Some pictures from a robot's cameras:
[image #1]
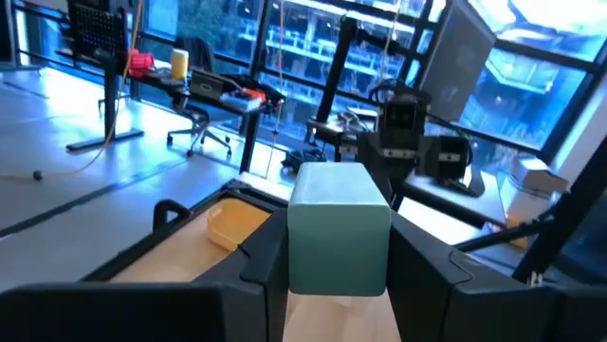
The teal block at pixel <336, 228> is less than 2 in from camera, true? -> nope
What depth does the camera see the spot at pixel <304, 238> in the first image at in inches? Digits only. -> 3.5
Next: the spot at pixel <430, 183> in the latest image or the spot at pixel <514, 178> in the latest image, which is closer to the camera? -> spot at pixel <430, 183> in the latest image
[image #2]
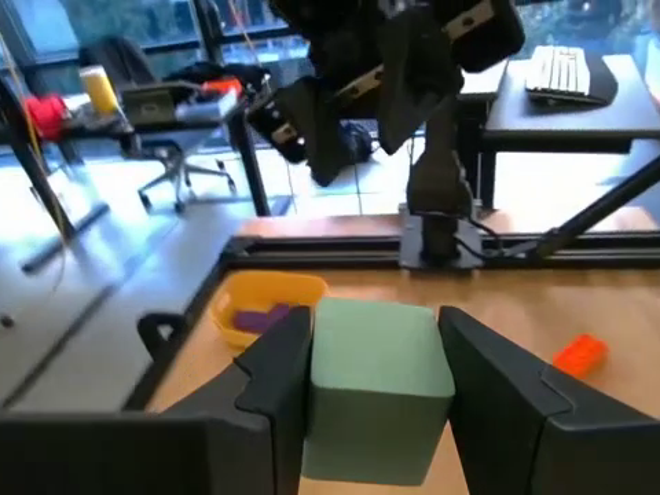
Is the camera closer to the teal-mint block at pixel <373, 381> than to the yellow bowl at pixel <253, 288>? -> yep
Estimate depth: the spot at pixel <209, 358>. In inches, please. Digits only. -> 24.3
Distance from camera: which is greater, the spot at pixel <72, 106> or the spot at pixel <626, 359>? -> spot at pixel <72, 106>
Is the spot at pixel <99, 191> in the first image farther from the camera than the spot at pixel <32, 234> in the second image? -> nope
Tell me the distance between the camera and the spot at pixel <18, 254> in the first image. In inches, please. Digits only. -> 62.2
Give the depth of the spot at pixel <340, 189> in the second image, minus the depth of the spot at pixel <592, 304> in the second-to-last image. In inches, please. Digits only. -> 118.4
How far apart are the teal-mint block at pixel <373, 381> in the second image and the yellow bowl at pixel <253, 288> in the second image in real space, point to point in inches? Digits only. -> 23.5
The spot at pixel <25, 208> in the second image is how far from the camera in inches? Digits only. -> 142.9
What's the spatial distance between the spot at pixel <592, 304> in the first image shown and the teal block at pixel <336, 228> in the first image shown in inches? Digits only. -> 2.3
